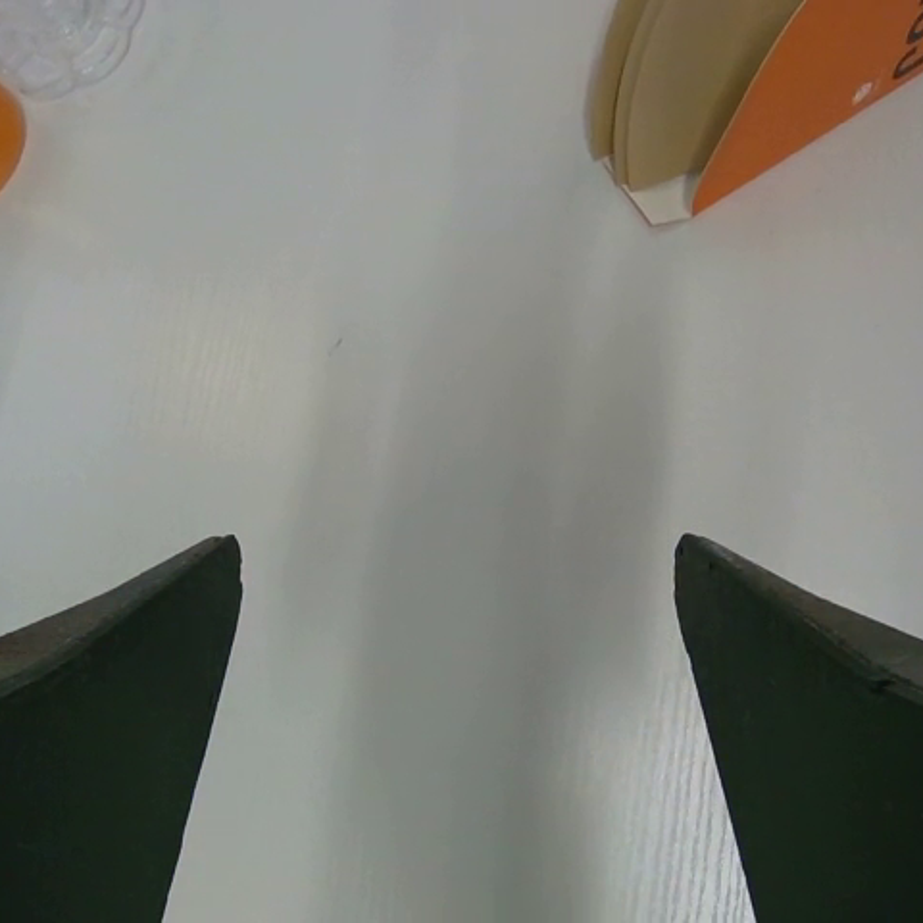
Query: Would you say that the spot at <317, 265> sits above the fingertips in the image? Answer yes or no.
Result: Yes
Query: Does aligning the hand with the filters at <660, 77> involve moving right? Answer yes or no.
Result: Yes
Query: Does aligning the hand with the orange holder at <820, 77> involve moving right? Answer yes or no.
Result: Yes
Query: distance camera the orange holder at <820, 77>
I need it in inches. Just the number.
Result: 11
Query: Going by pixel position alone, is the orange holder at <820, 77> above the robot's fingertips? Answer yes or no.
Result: Yes
